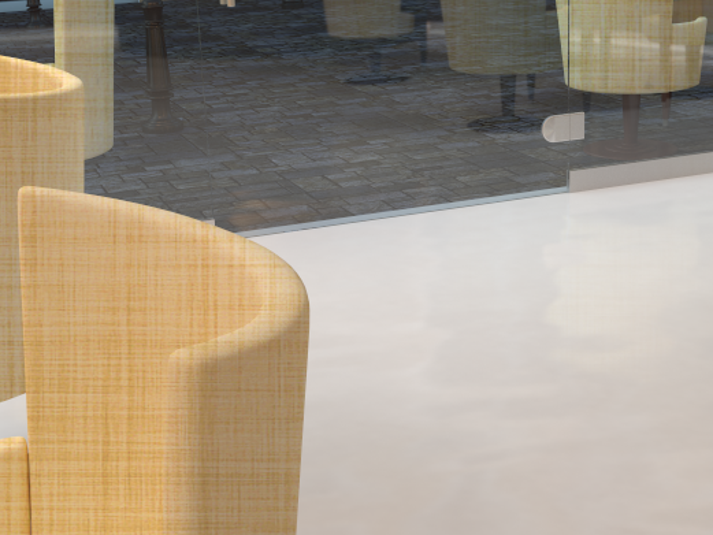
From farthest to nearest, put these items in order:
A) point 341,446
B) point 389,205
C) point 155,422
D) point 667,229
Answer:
point 389,205 → point 667,229 → point 341,446 → point 155,422

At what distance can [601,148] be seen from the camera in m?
5.48

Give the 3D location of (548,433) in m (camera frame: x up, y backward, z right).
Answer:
(-0.42, -3.15, 0.49)

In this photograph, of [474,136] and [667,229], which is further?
[474,136]

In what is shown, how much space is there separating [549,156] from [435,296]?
4.76 ft

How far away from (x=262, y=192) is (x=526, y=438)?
2.14 m

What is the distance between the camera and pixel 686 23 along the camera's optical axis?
5456 millimetres

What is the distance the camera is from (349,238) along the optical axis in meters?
4.92

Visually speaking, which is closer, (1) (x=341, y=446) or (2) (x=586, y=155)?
(1) (x=341, y=446)

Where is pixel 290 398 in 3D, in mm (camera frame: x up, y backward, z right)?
(-122, -1139, -61)

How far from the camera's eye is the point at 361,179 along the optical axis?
16.7 ft

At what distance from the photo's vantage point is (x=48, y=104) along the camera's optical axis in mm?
2486

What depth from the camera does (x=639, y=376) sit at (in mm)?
3467

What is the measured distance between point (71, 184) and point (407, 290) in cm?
183

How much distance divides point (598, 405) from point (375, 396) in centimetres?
61

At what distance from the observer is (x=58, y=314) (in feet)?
5.23

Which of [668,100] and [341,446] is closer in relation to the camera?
[341,446]

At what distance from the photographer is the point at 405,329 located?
3.91 m

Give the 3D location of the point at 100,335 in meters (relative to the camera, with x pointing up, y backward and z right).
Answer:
(-0.09, -1.58, -0.33)

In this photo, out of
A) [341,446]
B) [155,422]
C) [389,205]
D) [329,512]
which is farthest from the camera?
[389,205]

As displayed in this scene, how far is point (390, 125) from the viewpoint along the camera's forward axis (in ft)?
16.7

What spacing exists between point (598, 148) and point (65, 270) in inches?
165

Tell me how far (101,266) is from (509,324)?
248 centimetres
